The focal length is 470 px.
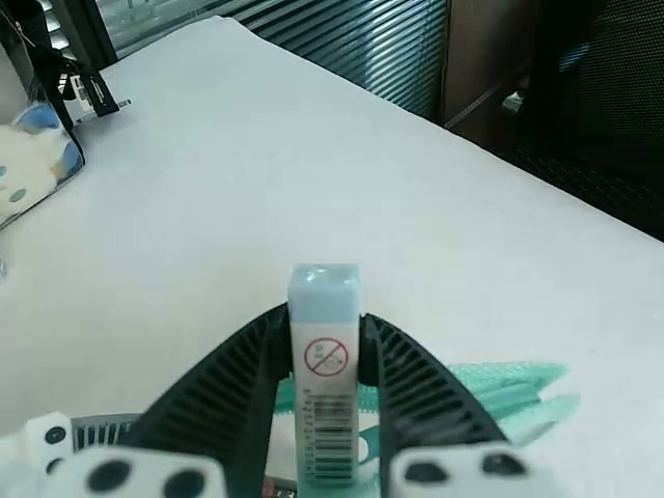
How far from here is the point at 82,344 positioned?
36.3 cm

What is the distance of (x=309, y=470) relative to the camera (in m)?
0.144

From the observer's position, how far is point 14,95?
393mm

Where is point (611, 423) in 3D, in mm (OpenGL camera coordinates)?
(188, -122, -327)

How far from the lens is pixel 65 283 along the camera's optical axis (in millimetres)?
396

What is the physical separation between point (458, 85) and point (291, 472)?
1.117 metres

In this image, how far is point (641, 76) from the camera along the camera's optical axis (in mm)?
519

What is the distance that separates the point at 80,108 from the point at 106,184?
0.075 meters

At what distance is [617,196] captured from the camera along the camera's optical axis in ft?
2.022

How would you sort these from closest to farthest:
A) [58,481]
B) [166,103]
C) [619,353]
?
[58,481] → [619,353] → [166,103]

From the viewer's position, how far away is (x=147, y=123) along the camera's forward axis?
0.524 metres

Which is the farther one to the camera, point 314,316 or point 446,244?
point 446,244

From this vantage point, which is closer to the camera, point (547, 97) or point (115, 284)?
point (115, 284)

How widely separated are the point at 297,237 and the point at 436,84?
0.985 m

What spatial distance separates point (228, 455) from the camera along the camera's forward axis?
0.265 feet

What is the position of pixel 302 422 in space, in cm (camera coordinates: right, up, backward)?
(-1.2, -5.0, -13.6)

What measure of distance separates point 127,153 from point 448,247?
1.133 ft

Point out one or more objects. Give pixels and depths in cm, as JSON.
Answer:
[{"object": "pale blue eraser stick", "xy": [325, 358], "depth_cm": 12.6}]
